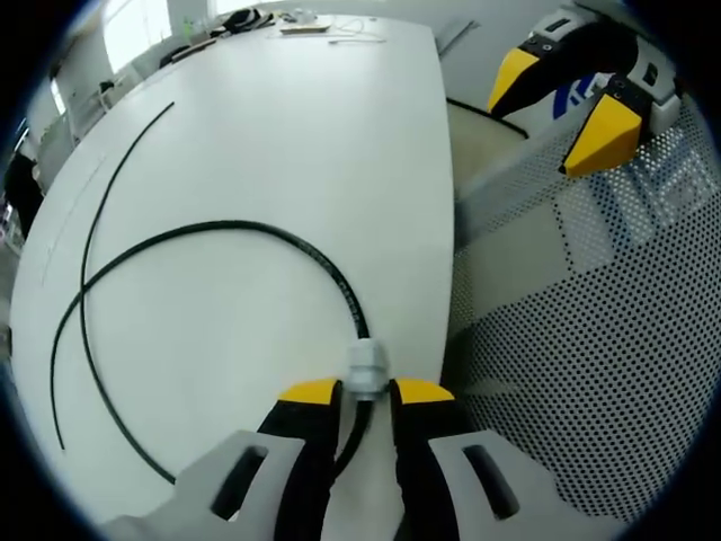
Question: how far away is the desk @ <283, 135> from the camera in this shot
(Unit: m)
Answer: Maybe 0.199 meters.

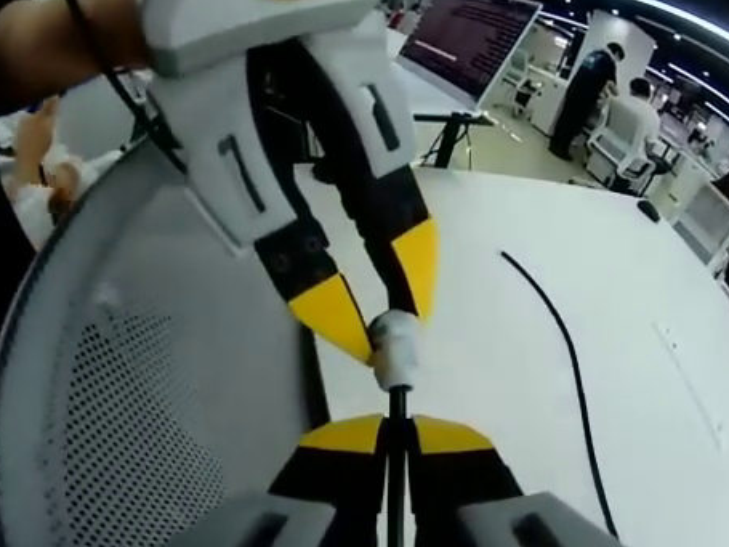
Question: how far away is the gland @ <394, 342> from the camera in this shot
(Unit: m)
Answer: Maybe 0.125 meters.

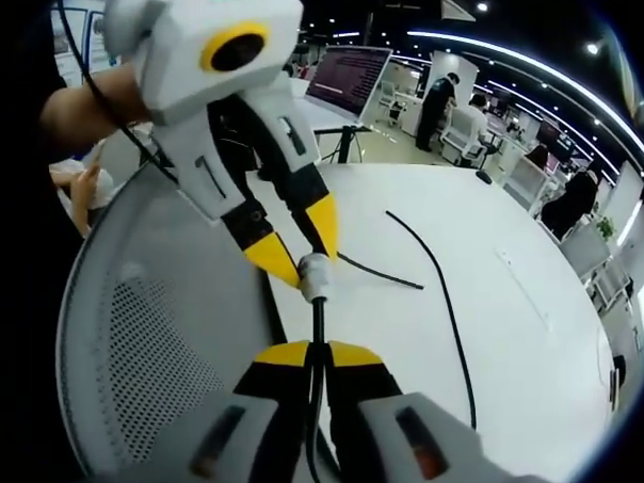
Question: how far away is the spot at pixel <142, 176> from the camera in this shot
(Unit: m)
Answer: Maybe 0.161 meters.

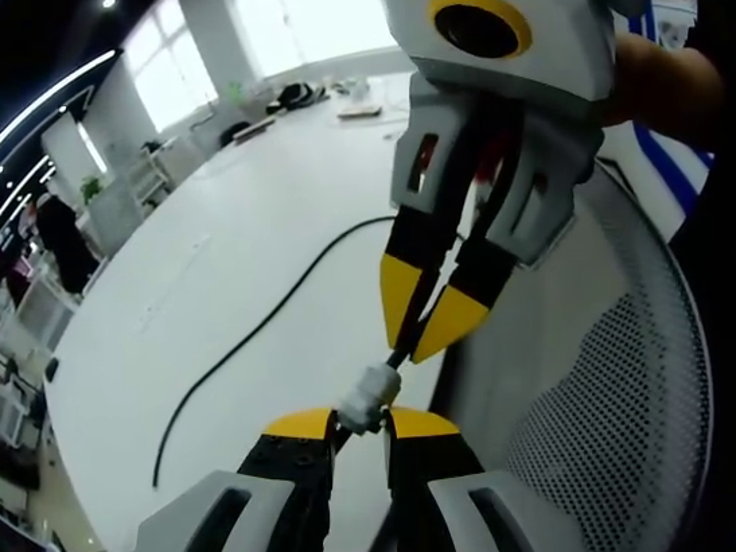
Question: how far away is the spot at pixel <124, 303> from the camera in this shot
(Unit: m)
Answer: Maybe 0.550 meters.

